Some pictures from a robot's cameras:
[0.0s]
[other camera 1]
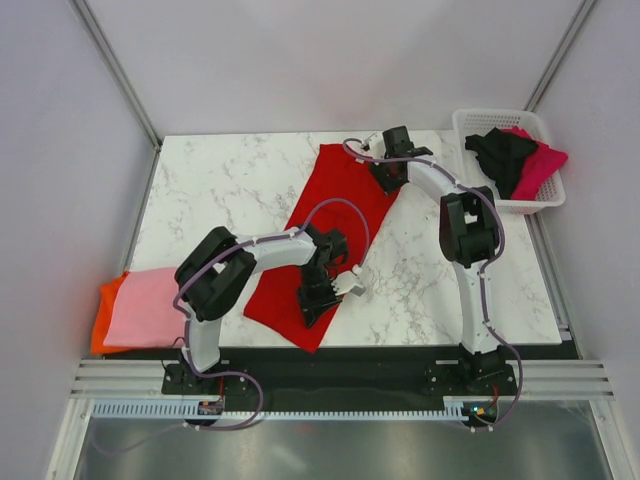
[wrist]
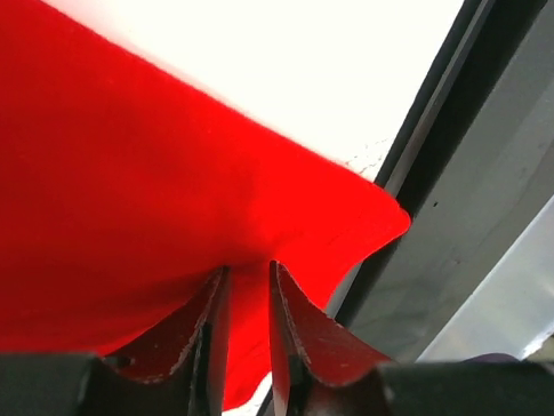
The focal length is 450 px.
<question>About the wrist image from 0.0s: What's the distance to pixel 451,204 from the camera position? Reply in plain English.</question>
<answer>From the lens, pixel 451,204 is about 0.201 meters away.</answer>
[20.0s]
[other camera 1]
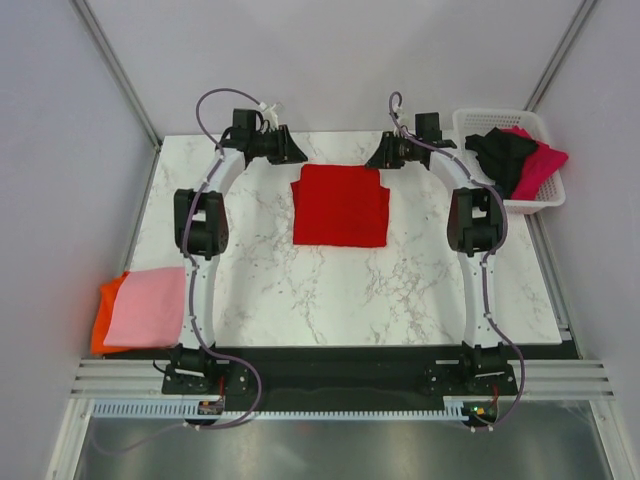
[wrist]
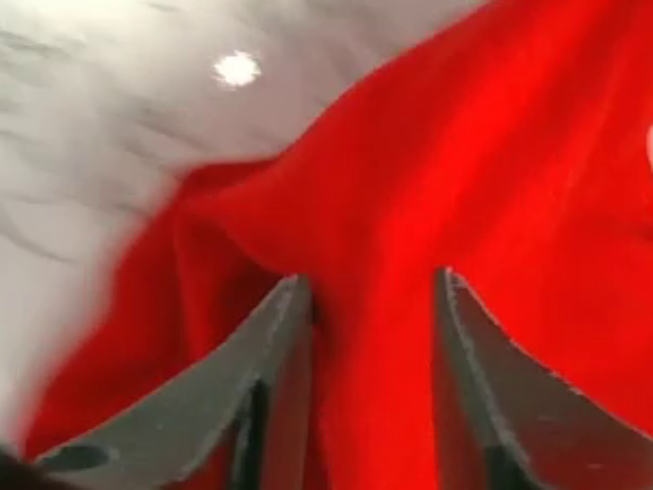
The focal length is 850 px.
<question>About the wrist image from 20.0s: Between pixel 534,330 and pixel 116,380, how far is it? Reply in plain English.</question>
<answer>Between pixel 116,380 and pixel 534,330, the distance is 0.156 meters.</answer>
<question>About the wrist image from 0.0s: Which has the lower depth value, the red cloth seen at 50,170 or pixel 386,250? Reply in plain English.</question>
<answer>The red cloth seen at 50,170 and pixel 386,250 differ in depth, and the closer of them is the red cloth seen at 50,170.</answer>
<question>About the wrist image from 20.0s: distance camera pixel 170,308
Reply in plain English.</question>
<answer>Pixel 170,308 lies at roughly 0.225 meters from the camera.</answer>
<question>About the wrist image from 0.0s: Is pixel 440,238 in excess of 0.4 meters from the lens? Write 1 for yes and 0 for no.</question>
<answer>0</answer>
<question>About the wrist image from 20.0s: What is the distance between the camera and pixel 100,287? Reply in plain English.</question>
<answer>Pixel 100,287 sits 0.222 meters from the camera.</answer>
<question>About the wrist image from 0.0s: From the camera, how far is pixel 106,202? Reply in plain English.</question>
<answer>Pixel 106,202 is at a depth of 0.104 meters.</answer>
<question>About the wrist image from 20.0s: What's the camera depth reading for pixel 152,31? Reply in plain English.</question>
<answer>The distance from the camera to pixel 152,31 is 0.232 meters.</answer>
